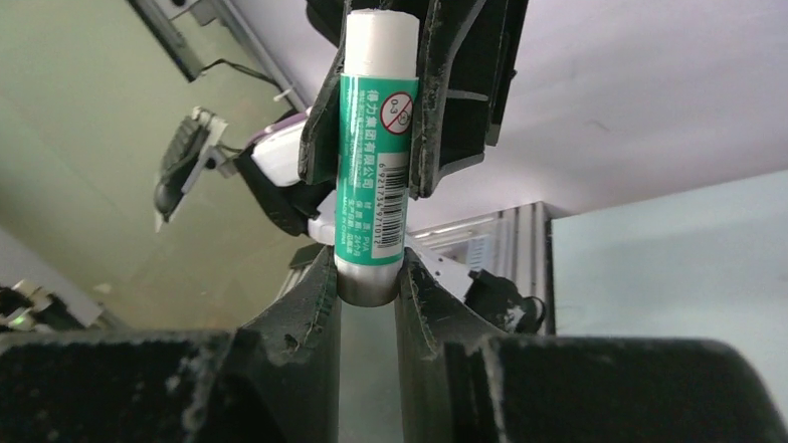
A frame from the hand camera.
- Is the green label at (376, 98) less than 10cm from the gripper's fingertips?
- yep
